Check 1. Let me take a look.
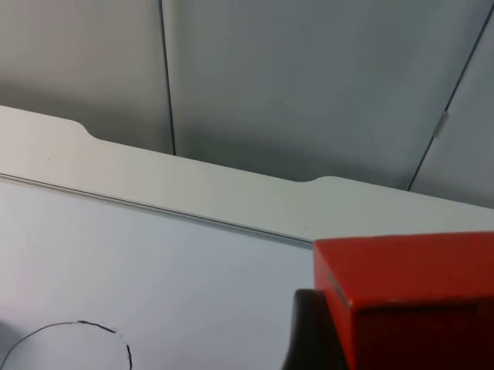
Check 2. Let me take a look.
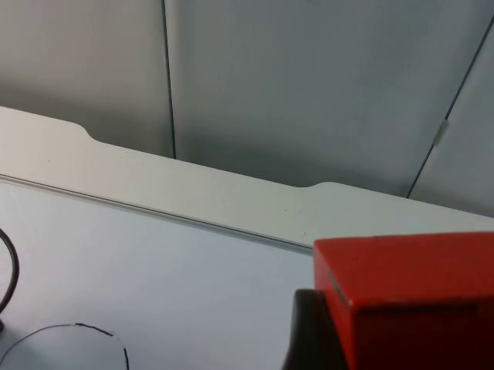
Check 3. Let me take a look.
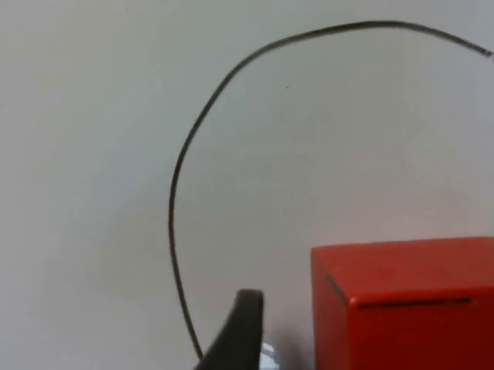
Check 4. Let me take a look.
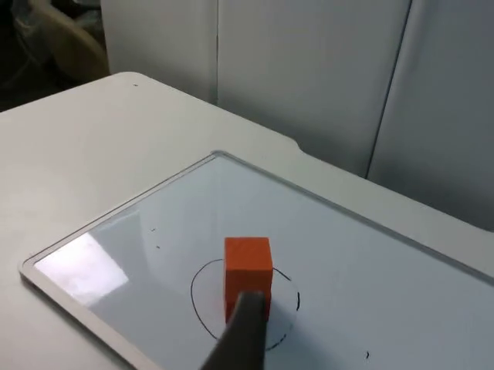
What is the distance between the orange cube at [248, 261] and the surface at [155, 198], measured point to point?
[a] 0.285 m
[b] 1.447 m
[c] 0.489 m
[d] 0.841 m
[a] 0.285 m
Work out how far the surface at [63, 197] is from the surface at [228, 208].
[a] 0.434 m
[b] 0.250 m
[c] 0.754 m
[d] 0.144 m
[b] 0.250 m
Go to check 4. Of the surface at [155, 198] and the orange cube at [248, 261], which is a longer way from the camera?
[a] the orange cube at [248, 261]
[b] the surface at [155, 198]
[b] the surface at [155, 198]
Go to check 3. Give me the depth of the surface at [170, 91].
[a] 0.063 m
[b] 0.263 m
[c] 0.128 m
[c] 0.128 m
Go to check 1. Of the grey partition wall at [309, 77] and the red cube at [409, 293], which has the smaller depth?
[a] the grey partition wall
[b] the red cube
[b] the red cube
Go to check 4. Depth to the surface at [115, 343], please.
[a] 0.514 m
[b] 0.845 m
[a] 0.514 m
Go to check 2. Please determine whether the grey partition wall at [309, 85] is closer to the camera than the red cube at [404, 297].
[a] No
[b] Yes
[a] No
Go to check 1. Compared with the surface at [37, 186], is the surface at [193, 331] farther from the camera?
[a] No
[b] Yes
[a] No
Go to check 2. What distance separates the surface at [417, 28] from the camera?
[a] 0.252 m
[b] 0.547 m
[b] 0.547 m
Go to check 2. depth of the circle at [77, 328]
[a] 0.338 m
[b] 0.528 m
[b] 0.528 m
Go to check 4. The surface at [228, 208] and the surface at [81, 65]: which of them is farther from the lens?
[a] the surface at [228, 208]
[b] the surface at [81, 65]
[b] the surface at [81, 65]
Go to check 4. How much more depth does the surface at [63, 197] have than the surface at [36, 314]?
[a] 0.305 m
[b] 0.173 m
[b] 0.173 m
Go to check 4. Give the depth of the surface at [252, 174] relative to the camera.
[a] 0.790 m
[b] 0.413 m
[a] 0.790 m
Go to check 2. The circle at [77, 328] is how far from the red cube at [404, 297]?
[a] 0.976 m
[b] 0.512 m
[b] 0.512 m
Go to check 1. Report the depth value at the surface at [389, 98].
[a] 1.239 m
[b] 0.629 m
[b] 0.629 m
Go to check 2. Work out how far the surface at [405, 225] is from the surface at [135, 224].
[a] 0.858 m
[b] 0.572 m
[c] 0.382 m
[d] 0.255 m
[c] 0.382 m
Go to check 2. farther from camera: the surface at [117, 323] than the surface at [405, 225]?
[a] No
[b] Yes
[a] No
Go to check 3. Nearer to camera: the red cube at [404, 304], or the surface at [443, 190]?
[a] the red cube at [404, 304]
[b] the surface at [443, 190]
[a] the red cube at [404, 304]
